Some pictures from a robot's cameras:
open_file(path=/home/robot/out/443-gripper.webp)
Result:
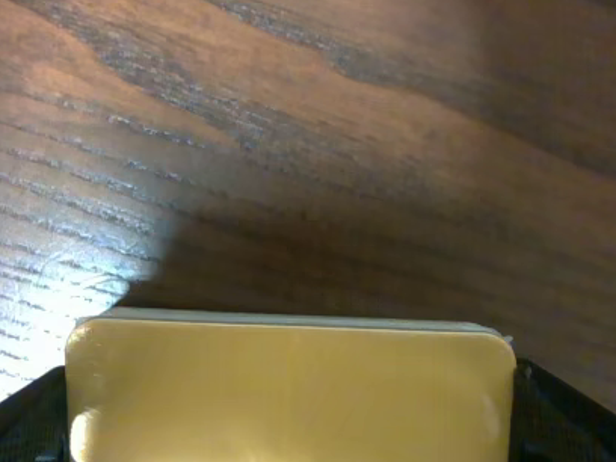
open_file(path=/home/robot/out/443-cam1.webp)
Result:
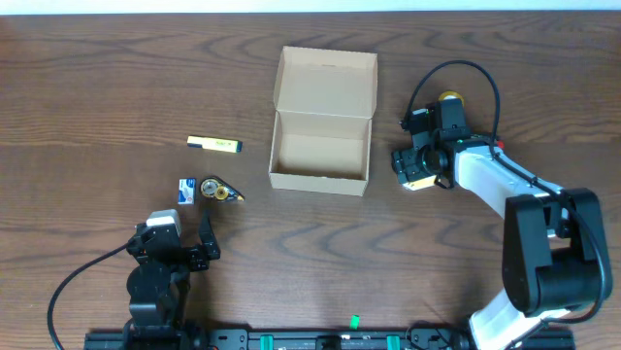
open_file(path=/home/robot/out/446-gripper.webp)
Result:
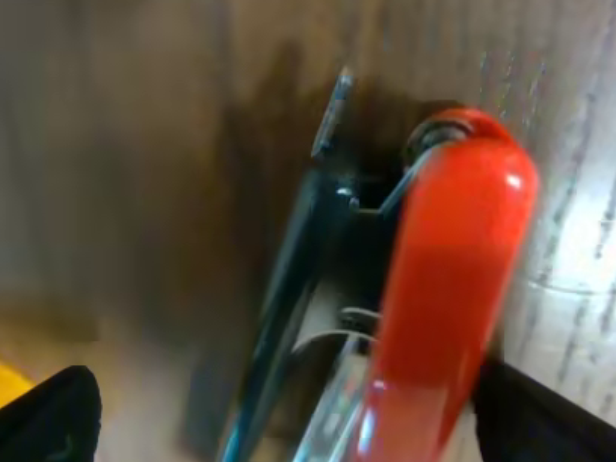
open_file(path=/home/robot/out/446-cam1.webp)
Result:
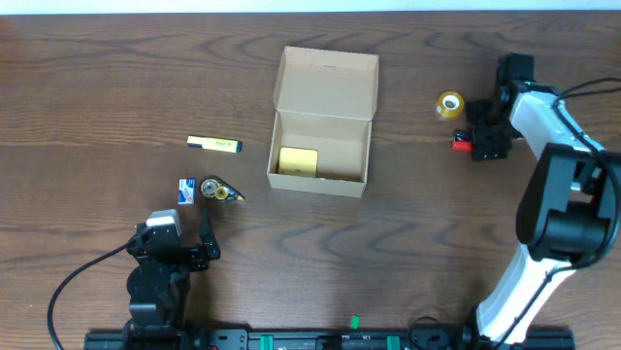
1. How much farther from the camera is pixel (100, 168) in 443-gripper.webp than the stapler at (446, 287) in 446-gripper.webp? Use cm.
2.9cm.
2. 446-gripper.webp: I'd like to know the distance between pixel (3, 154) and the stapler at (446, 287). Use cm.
8.4cm.
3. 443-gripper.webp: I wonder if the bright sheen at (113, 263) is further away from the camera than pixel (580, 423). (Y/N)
Y.
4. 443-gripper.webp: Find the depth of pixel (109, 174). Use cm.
9.4cm.
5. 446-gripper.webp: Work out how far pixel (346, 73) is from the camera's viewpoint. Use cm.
7.6cm.
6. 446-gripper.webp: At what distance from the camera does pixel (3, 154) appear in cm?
9.1cm.
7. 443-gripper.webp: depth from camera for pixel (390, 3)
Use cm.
9.3cm.
